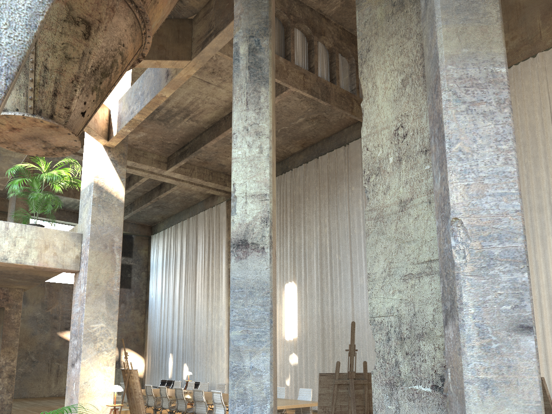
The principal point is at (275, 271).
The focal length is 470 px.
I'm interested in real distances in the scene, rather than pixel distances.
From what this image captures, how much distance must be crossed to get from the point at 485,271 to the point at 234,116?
2478 mm

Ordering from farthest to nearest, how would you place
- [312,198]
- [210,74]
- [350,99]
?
[312,198]
[350,99]
[210,74]

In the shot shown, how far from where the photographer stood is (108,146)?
8983mm

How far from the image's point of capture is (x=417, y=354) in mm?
3151

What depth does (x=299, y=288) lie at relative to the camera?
54.4ft

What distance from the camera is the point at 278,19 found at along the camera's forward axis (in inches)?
515

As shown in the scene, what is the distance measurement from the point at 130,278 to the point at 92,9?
23527 millimetres

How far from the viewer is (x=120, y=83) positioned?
9360 millimetres

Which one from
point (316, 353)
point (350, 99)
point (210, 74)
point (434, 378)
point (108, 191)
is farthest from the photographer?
point (316, 353)

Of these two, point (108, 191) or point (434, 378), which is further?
point (108, 191)

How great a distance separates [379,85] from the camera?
369cm

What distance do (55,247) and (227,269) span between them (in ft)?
39.9

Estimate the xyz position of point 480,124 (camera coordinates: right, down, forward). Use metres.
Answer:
(0.98, -0.70, 2.27)

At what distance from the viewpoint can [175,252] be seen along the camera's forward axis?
79.8 feet

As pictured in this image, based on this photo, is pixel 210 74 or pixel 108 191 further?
pixel 210 74

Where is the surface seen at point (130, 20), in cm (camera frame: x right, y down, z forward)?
(-134, -230, 436)

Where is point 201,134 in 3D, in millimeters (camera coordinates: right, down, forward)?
(-2537, -4674, 16212)

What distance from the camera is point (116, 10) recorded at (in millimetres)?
4170

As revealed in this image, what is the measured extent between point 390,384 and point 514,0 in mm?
12522

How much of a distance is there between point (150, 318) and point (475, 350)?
82.0 ft

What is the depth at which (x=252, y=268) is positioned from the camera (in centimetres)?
360

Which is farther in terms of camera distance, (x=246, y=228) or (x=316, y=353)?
(x=316, y=353)

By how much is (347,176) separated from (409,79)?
12131mm
